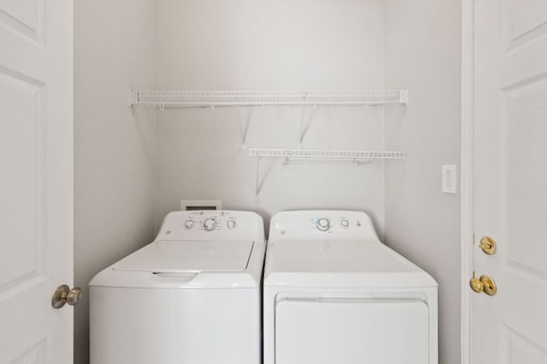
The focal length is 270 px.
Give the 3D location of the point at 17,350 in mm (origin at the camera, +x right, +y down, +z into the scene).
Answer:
(-671, 442, 691)

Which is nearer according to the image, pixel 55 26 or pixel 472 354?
pixel 55 26

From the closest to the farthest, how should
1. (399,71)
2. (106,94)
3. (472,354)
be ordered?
(472,354), (106,94), (399,71)

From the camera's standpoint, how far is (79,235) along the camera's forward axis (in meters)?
1.15

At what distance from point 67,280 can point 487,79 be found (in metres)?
1.58

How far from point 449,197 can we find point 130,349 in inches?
56.3

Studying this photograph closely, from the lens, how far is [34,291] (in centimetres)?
75

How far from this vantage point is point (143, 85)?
1718mm

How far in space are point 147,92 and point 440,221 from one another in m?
1.72

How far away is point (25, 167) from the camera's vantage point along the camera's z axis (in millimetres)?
735

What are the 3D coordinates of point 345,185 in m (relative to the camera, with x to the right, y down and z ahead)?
(0.49, 0.03, 1.87)

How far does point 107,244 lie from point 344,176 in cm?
147

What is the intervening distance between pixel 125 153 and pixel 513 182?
173 centimetres

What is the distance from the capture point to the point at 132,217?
1.59 meters

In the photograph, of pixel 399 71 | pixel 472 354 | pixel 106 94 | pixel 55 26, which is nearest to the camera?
pixel 55 26

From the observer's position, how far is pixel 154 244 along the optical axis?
60.9 inches

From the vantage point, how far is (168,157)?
1882 millimetres

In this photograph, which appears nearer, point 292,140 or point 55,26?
point 55,26

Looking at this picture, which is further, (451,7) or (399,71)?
(399,71)

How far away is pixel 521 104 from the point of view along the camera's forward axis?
834 mm

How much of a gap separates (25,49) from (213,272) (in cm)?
91

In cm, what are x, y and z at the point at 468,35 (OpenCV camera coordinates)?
(73, -55, 103)

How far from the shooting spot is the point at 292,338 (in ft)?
3.35
